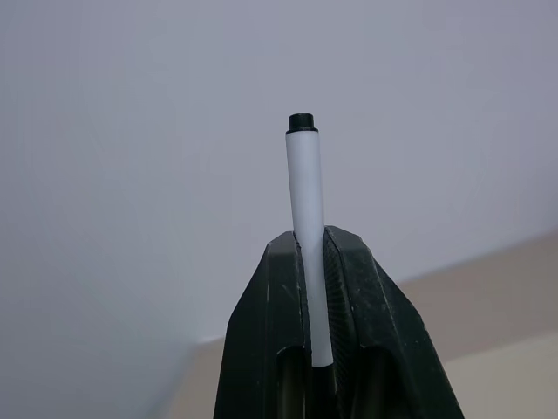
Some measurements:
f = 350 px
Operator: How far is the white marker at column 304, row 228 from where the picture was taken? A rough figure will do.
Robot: It's about 9 cm away.
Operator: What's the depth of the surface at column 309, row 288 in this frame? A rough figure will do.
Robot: Somewhere near 9 cm.
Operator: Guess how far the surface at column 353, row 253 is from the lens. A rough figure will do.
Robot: Maybe 8 cm.
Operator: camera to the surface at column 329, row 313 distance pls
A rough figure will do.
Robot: Around 8 cm.
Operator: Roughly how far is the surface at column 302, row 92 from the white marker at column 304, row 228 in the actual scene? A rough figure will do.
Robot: Somewhere around 44 cm.
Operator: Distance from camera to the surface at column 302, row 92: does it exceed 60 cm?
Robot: No.
